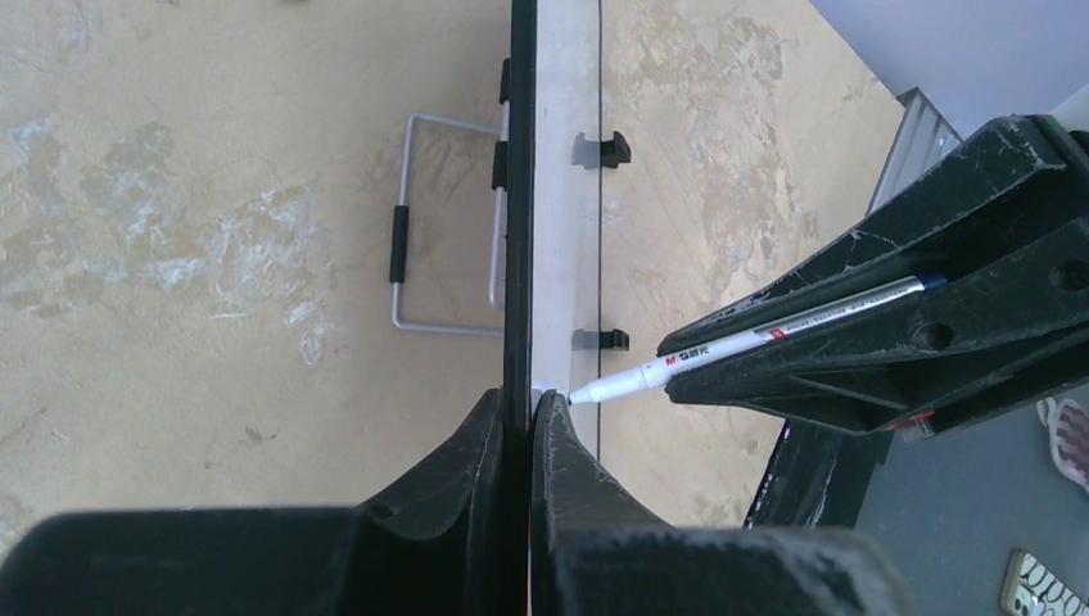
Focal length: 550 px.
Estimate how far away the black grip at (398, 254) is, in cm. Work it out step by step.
Real size ≈ 5.3 cm
Opposite edges: (396, 283), (402, 206)
Size in the image = √((402 − 396)² + (283 − 206)²) = 77 px
Distance from the camera = focal length × real size / size in the image = 550 × 5.3 / 77 = 37.9 cm
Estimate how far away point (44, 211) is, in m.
0.300
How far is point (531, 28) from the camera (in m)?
0.126
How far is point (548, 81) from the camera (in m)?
0.138
